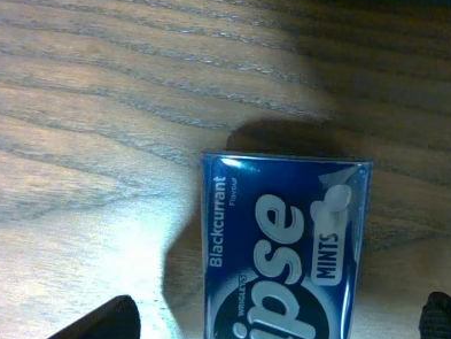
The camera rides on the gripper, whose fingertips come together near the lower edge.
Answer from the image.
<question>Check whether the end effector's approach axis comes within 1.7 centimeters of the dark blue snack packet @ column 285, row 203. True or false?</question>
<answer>False</answer>
